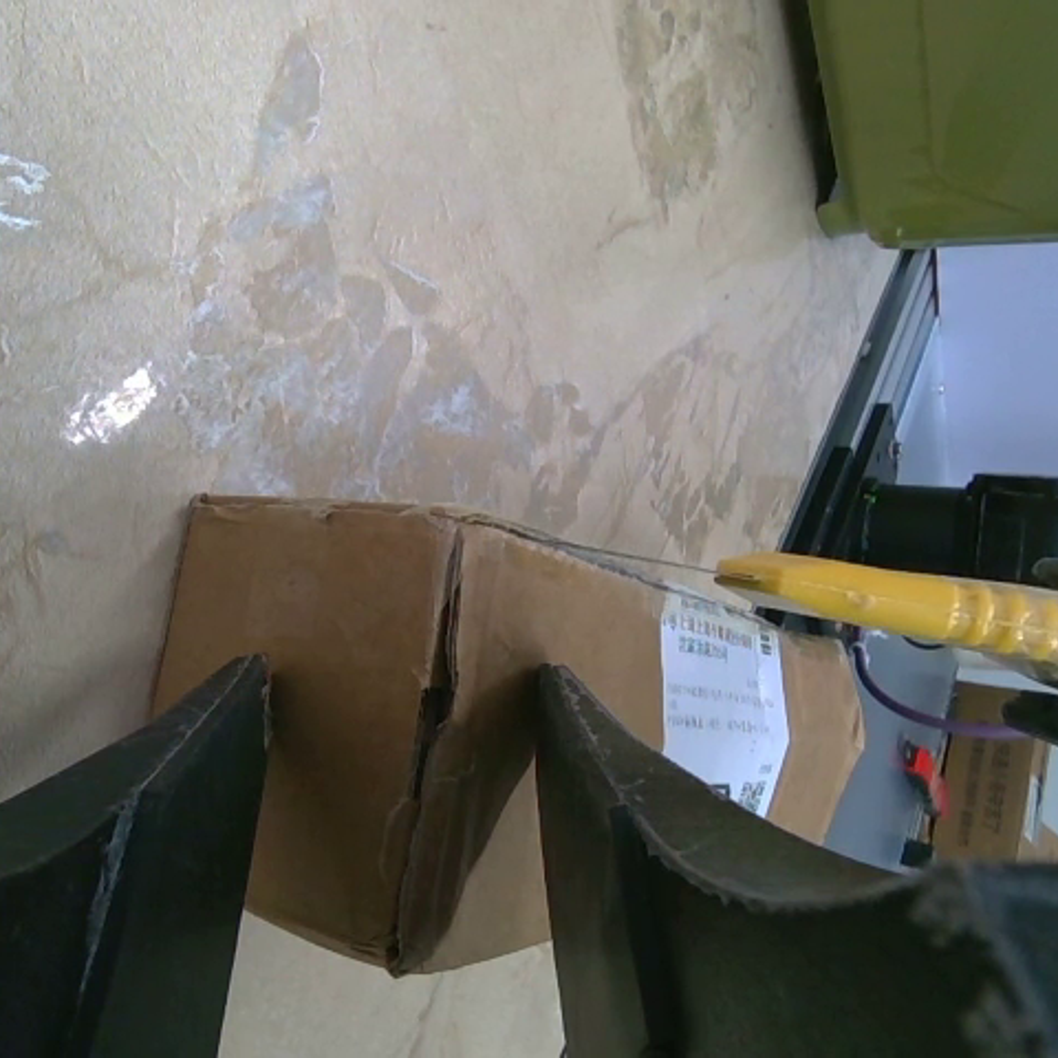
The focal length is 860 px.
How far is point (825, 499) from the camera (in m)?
0.532
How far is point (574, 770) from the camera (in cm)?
9.9
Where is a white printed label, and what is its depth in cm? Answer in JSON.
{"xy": [726, 706], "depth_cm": 21.0}
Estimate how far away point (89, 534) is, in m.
0.158
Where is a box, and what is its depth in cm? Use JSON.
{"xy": [408, 622], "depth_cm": 13.3}
